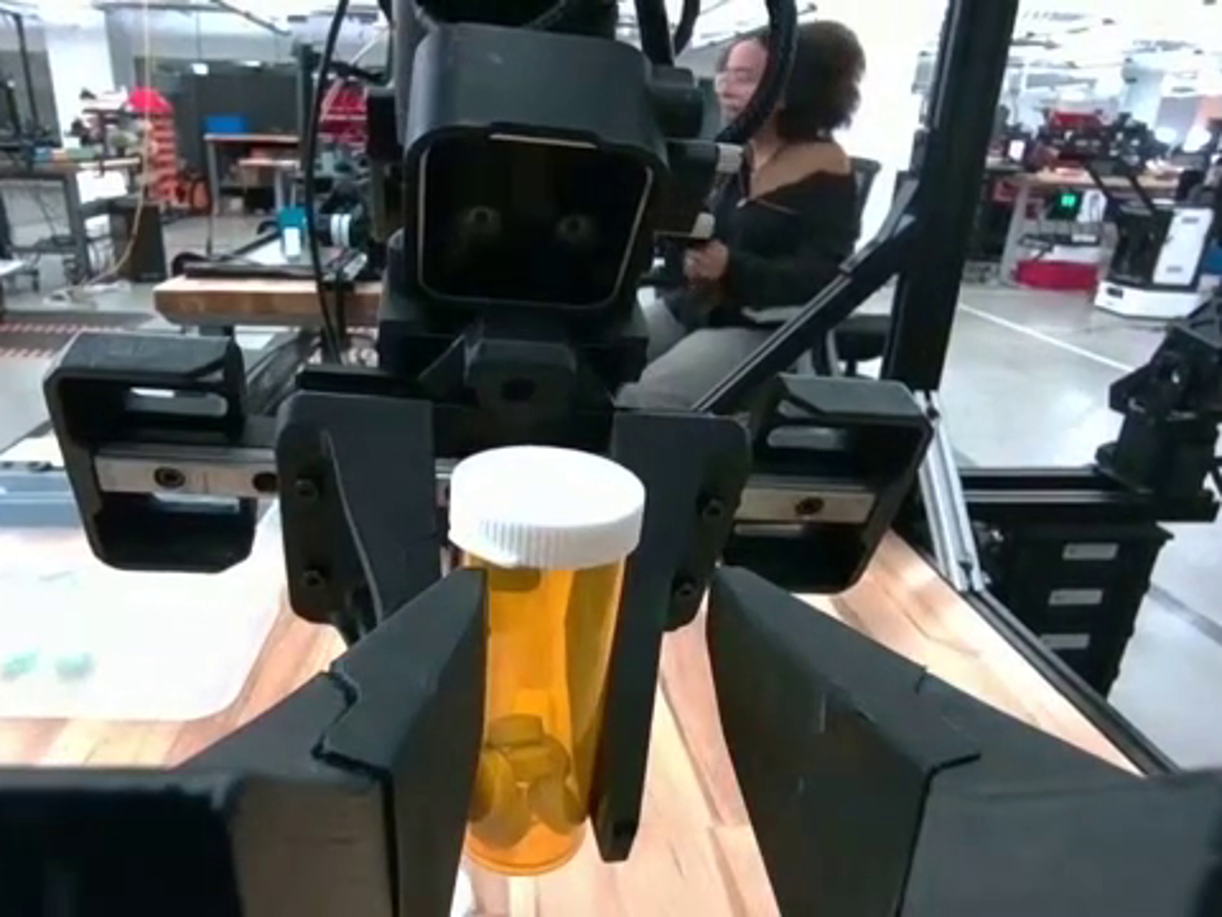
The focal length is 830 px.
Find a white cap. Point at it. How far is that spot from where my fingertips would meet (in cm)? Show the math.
Where the fingertips would meet: at (614, 608), depth ≈ 11.0 cm
White cap: at (546, 508), depth ≈ 11.0 cm
Forward = object depth - fingertip depth = 11.0 - 11.0 = 0.0 cm
Right of the fingertips ≈ -0.9 cm
Down from the fingertips ≈ -1.3 cm
Straight-line distance = √(forward² + right² + down²) = √(0.0² + (-0.9)² + (-1.3)²) = 1.6 cm
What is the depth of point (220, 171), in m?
4.91
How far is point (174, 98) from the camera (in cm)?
471.2
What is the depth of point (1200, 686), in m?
1.91
